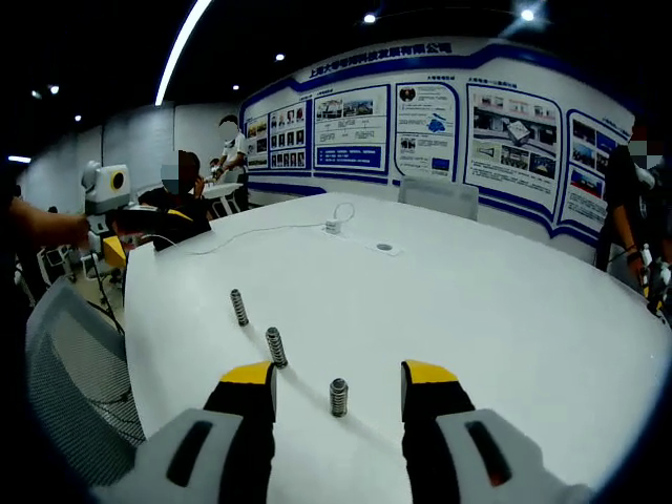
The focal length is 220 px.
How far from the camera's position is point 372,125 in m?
2.137

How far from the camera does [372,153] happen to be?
2290 mm

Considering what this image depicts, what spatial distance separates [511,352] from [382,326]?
207 mm

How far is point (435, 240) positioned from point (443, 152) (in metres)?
1.674

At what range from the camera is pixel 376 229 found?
0.693m

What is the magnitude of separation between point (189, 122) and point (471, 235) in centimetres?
504.8

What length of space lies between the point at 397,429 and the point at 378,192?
98.47 inches

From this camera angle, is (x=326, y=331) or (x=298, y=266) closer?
(x=326, y=331)

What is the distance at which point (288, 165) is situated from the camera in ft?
10.756

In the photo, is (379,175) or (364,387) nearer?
(364,387)

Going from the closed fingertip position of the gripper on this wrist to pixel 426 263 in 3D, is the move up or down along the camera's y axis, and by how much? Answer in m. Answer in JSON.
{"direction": "up", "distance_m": 0.055}

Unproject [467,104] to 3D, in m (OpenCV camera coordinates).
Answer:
(1.174, -1.431, 1.398)

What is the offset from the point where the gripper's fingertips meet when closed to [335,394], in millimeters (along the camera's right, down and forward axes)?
(-8, 50, 35)

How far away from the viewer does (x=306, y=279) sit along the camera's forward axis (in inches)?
16.35

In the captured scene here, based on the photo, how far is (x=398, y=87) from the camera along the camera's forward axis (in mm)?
1747

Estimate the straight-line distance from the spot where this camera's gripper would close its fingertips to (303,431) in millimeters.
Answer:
115

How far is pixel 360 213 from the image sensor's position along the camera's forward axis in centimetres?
86.9

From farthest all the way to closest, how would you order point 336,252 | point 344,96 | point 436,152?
point 344,96 → point 436,152 → point 336,252

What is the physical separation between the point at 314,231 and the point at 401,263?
0.972ft

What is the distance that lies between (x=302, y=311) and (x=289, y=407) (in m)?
0.163

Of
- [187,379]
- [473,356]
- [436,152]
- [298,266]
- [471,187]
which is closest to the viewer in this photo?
[187,379]

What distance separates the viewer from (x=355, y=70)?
1932 millimetres

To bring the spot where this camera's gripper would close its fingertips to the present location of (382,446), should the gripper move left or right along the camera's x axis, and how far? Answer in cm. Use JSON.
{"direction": "right", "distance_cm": 3.5}

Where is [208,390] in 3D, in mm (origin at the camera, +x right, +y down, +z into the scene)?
(-151, 150, 188)

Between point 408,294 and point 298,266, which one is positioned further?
point 298,266

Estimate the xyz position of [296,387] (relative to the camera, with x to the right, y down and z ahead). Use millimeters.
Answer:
(-48, 140, 210)

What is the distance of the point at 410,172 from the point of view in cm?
209.7
